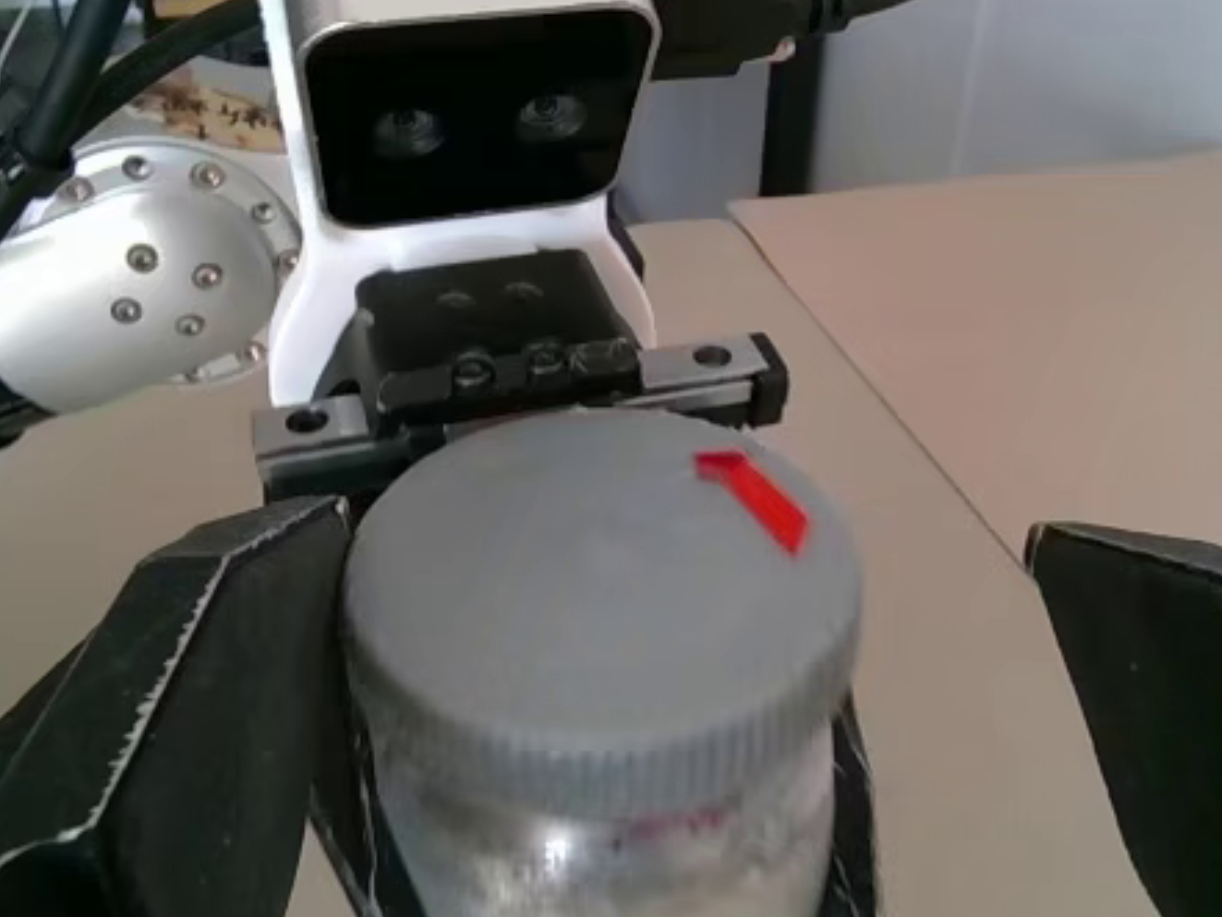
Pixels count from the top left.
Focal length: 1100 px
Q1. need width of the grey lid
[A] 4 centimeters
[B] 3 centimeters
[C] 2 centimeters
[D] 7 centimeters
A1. A

